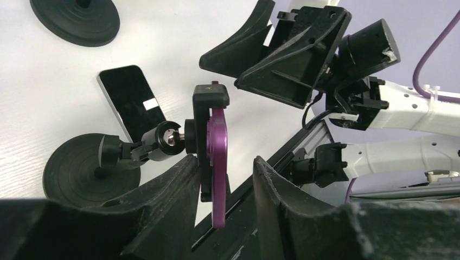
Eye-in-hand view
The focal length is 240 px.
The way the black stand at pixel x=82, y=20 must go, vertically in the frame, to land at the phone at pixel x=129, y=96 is down.
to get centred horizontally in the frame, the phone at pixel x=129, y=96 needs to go right.
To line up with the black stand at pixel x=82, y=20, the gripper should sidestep left.
